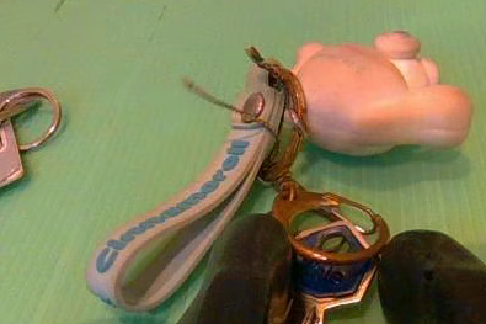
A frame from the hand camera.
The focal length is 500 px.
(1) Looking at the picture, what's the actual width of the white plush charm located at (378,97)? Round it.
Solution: approximately 3cm
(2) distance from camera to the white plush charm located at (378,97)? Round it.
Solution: approximately 11cm
